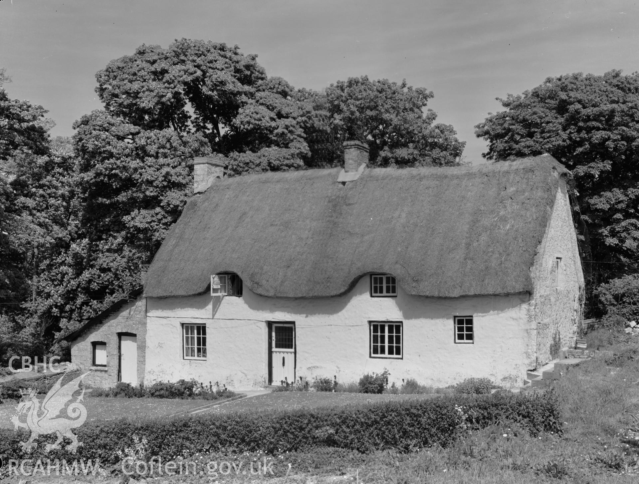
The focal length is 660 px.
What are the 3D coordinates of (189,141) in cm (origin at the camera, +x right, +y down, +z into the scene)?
(-523, -404, 2658)

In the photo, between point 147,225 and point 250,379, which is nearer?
point 250,379

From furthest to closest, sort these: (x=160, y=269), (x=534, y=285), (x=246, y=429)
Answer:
(x=160, y=269)
(x=534, y=285)
(x=246, y=429)

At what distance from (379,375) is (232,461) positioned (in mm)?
7676

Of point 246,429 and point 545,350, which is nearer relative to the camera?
point 246,429

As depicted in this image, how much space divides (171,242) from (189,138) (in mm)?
6001

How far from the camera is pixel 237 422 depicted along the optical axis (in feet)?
38.3

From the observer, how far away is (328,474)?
1076 cm

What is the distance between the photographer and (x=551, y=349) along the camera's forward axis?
1870 centimetres

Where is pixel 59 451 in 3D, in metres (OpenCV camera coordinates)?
(-4.65, 3.74, 11.77)

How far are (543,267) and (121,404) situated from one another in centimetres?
1214

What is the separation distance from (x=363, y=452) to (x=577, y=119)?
18.7m

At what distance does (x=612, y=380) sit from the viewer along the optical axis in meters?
15.1

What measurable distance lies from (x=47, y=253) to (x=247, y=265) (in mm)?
12368

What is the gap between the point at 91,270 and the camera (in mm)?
27234

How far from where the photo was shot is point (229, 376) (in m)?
20.7

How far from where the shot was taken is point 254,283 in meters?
19.8

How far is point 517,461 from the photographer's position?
10.4 meters

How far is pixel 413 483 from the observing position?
387 inches

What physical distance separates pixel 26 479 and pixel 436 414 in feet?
23.6

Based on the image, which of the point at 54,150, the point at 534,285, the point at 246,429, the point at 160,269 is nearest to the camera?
the point at 246,429

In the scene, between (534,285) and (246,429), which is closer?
(246,429)

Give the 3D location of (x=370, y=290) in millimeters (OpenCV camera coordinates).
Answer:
(1478, 1391, 19047)
